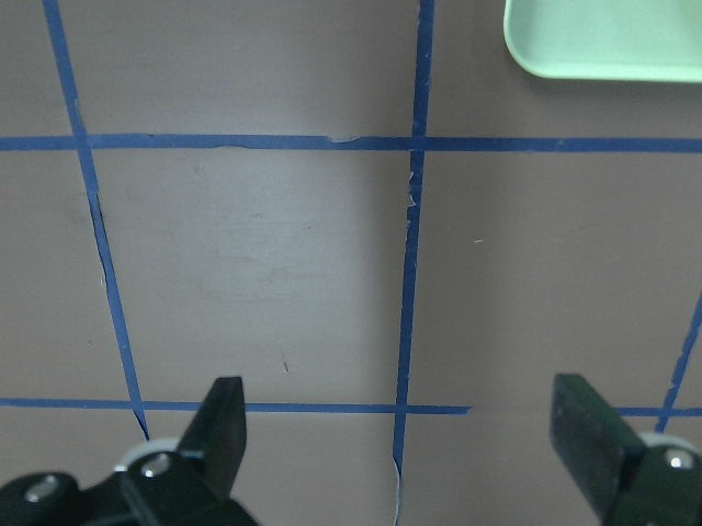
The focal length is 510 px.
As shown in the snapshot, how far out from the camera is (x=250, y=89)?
0.347 m

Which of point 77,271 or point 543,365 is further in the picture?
point 543,365

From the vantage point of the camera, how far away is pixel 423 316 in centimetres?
41.9

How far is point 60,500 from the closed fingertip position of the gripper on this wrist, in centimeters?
9.5

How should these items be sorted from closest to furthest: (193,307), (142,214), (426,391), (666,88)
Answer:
1. (666,88)
2. (142,214)
3. (193,307)
4. (426,391)

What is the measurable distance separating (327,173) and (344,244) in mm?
57

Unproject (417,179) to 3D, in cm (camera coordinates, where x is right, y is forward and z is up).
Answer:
(4.2, 37.2, 6.0)

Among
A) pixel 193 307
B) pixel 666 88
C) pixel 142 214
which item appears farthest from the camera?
pixel 193 307

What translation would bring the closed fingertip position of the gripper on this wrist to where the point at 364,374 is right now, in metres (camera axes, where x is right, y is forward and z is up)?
(-0.007, 0.284, -0.059)

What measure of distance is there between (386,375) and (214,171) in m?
0.220

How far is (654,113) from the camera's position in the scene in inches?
13.80

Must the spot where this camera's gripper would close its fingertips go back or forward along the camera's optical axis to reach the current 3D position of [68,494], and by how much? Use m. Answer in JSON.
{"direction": "back", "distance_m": 0.067}

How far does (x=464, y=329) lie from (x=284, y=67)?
244 millimetres

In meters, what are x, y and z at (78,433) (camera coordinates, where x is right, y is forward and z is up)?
(-0.261, 0.475, -0.160)

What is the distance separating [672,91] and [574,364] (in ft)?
0.737

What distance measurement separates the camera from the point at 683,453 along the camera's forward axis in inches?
3.88

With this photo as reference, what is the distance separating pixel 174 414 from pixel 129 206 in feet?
0.647

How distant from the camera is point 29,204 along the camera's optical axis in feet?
1.253

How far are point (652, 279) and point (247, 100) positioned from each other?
335mm

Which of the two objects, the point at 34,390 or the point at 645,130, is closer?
the point at 645,130

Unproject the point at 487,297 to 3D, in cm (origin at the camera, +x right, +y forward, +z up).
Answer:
(10.2, 41.1, -2.9)

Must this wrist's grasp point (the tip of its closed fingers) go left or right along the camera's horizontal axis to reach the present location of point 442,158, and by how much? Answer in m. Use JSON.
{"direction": "right", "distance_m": 0.047}

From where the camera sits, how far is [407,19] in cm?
32.8

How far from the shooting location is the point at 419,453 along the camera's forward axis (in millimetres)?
480

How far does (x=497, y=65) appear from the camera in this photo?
1.112 feet

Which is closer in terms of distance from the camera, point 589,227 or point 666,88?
point 666,88

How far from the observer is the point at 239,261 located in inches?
15.68
